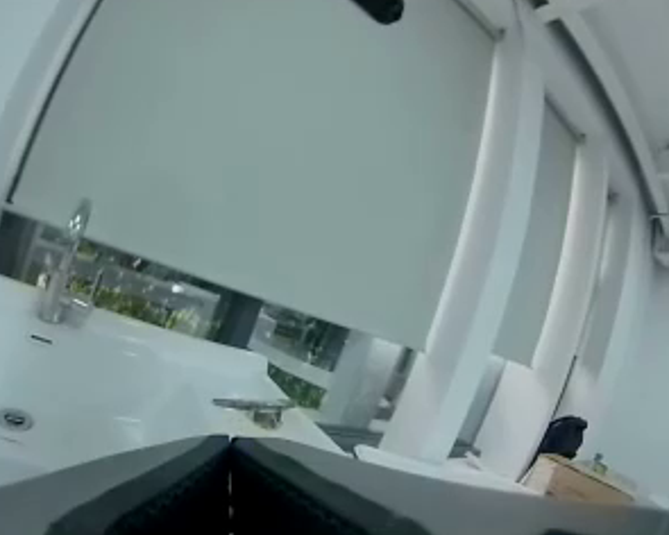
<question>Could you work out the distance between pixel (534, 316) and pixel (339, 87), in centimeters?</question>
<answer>162.7cm</answer>
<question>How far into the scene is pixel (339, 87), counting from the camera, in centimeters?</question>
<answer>106.4cm</answer>
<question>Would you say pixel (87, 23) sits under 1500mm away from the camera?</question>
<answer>Yes</answer>
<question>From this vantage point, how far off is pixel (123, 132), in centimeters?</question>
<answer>72.1cm</answer>
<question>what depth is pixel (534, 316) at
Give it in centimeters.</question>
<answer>192.4cm</answer>
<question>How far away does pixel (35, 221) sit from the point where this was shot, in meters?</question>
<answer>0.626m</answer>
